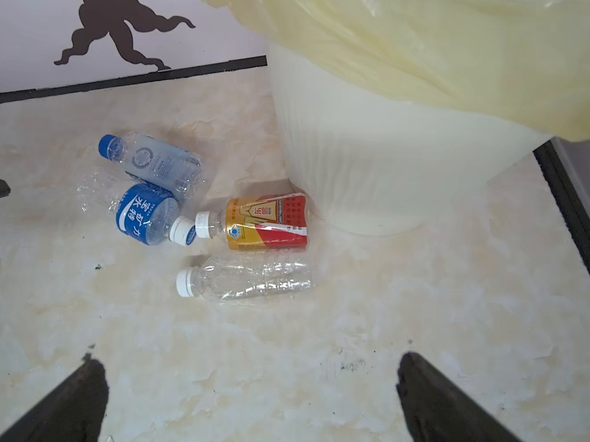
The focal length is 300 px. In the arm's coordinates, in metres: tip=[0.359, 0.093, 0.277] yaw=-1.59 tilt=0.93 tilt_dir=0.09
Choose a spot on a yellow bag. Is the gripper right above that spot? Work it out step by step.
Yellow bag: at (557, 48)
Spot straight below the gripper: (284, 360)
Gap right in the image ≈ 0.105 m
Gap up in the image ≈ 0.087 m
Image right, in the arm's axes = (cos(yaw), sin(yaw)) = (cos(-1.59), sin(-1.59)) = (-0.019, -1.000)
Image up, in the arm's axes = (-sin(yaw), cos(yaw)) = (1.000, -0.019)
Move = gap right × image right + gap up × image up = 0.105 × (-0.019, -1.000) + 0.087 × (1.000, -0.019) = (0.085, -0.107) m
New position = tip + move = (0.359, 0.093) + (0.085, -0.107) = (0.444, -0.014) m
Length of the move = √(0.085² + (-0.107)²) = 0.137 m
Lined up (within 0.02 m)? 0.137 ≥ 0.02, so no
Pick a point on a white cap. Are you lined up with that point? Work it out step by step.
White cap: at (181, 234)
Spot straight below the gripper: (284, 360)
Gap right in the image ≈ -0.109 m
Gap up in the image ≈ 0.125 m
Image right, in the arm's axes = (cos(yaw), sin(yaw)) = (cos(-1.59), sin(-1.59)) = (-0.019, -1.000)
Image up, in the arm's axes = (-sin(yaw), cos(yaw)) = (1.000, -0.019)
Move = gap right × image right + gap up × image up = -0.109 × (-0.019, -1.000) + 0.125 × (1.000, -0.019) = (0.127, 0.107) m
New position = tip + move = (0.359, 0.093) + (0.127, 0.107) = (0.486, 0.200) m
Length of the move = √(0.127² + 0.107²) = 0.166 m
Lined up (within 0.02 m)? 0.166 ≥ 0.02, so no
